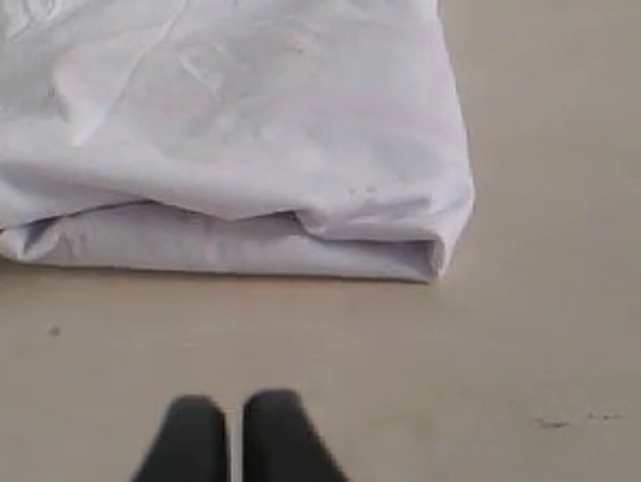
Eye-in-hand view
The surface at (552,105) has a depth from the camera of 493 millimetres.
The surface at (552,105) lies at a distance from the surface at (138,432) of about 248 millimetres.
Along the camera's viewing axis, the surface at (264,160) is 411 millimetres out.
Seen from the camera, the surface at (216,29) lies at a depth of 507 millimetres.
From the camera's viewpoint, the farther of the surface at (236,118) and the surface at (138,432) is the surface at (236,118).
